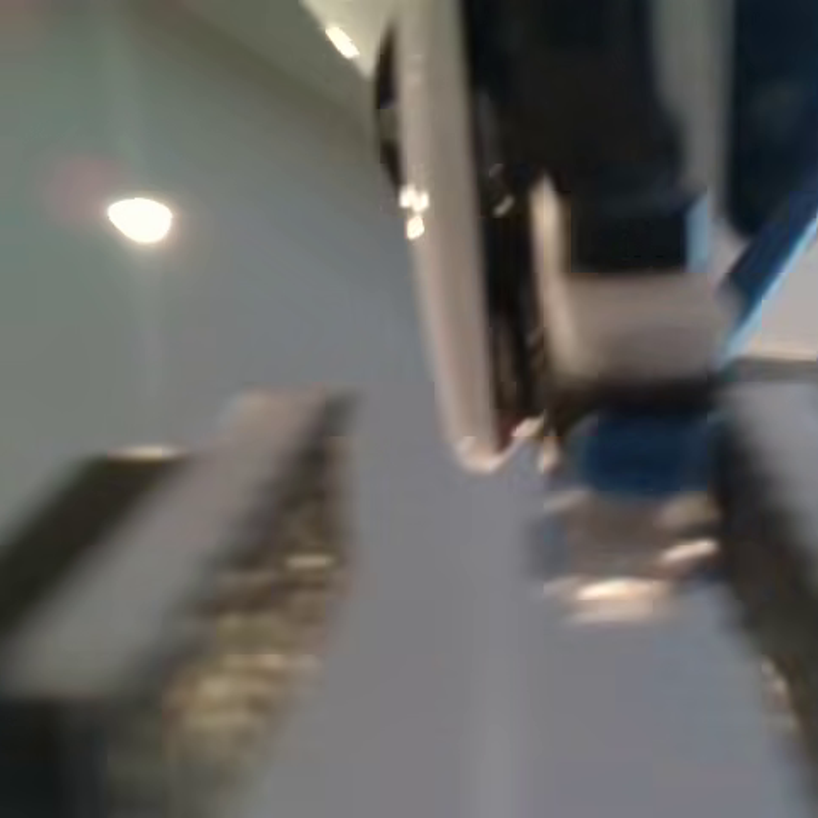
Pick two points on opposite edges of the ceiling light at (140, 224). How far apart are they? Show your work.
Actual span: about 9.2 cm
Opposite edges: (140, 196), (140, 246)
Span in pixels = 246 - 196 = 50 px
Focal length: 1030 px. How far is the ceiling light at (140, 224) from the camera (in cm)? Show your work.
Depth = focal length * actual span / span in pixels = 1030 * 9.2 / 50 = 189.5 cm
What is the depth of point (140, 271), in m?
1.930
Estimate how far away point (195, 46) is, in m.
2.061
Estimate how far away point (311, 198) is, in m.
2.071
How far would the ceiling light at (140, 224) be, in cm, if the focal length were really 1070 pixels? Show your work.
Depth = focal length * actual span / span in pixels = 1070 * 9.2 / 50 = 196.9 cm
